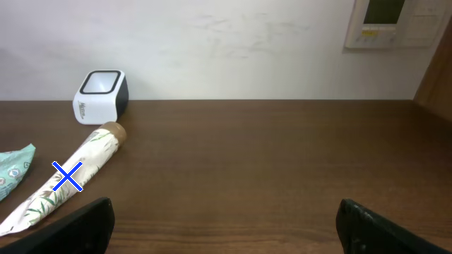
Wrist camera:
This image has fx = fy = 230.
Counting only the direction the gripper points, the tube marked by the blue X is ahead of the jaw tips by 18.2 centimetres.
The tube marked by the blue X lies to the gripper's left.
